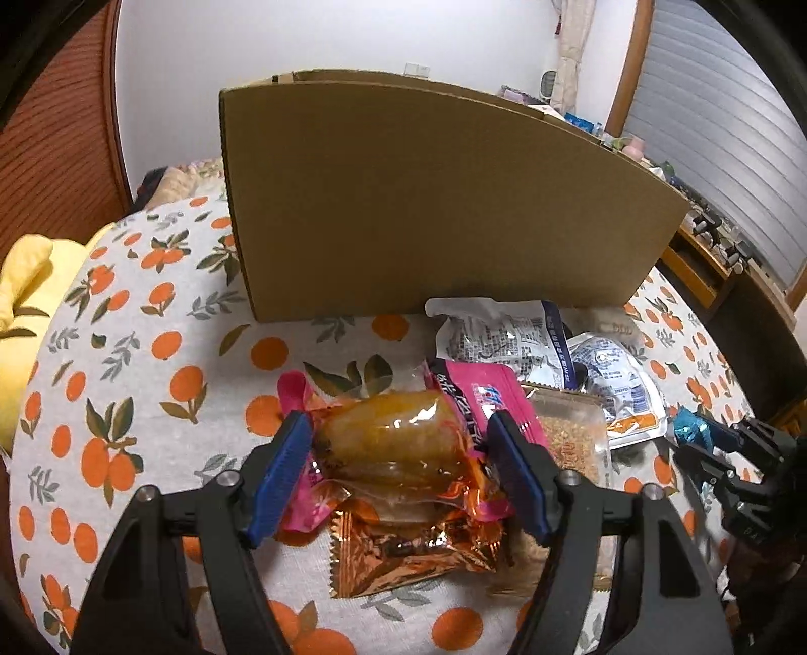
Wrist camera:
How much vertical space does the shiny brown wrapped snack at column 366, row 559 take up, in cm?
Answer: 2.2
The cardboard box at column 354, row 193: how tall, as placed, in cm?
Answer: 12.0
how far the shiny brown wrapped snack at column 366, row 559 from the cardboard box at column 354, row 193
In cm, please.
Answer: 13.7
